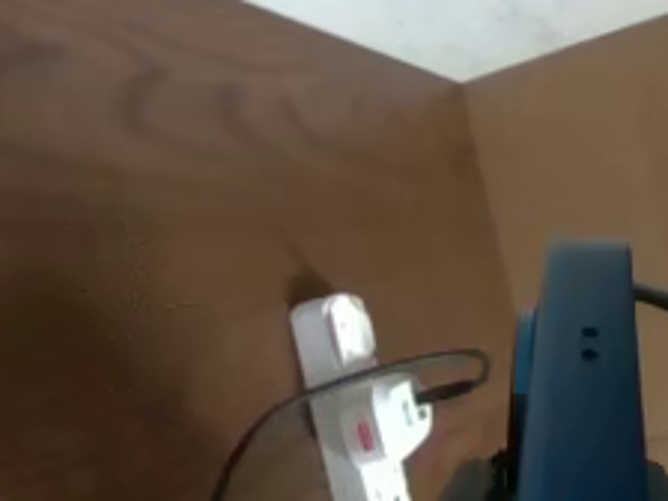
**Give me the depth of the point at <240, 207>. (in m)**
Looks like 0.623 metres.

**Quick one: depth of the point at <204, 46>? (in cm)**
63.0 centimetres from the camera.

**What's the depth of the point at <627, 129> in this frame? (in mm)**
Looks like 939 millimetres.

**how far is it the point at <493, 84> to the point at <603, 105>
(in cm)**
My estimate is 12.5 centimetres.

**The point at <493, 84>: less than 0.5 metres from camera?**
No

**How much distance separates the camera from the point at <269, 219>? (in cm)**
Maybe 64.7 centimetres.

